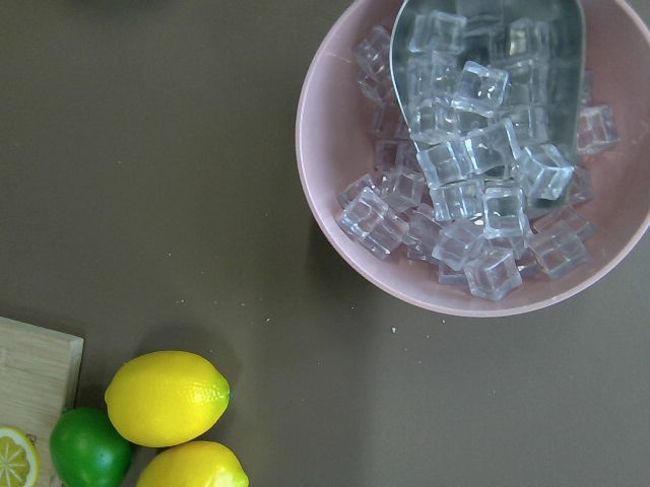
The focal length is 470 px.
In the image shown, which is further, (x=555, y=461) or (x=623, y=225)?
(x=555, y=461)

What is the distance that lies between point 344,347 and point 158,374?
136mm

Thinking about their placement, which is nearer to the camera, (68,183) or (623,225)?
(623,225)

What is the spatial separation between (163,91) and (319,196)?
0.635ft

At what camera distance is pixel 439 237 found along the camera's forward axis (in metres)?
0.28

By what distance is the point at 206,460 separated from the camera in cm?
33.3

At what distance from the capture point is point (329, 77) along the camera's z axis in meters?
0.28

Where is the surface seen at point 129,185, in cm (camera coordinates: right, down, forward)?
(-16.4, -4.7, 39.2)

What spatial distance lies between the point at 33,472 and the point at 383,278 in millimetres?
339

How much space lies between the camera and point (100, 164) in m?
0.40

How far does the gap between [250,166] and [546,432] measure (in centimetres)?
29.8

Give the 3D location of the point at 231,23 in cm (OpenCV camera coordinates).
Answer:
(-7.6, -17.5, 37.7)

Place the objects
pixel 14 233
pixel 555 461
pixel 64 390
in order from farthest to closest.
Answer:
1. pixel 14 233
2. pixel 64 390
3. pixel 555 461

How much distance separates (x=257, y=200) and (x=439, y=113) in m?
0.17

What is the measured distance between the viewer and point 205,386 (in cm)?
33.6

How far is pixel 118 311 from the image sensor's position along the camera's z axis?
1.291ft

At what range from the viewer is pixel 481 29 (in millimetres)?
262

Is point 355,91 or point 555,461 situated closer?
point 355,91

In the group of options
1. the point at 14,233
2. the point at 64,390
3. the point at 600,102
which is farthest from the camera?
the point at 14,233

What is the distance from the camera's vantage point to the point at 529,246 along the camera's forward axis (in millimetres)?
272

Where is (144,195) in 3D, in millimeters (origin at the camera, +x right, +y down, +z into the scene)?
(-151, -39, 390)

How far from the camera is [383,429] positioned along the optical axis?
0.36 meters

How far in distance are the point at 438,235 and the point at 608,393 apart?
17.9cm
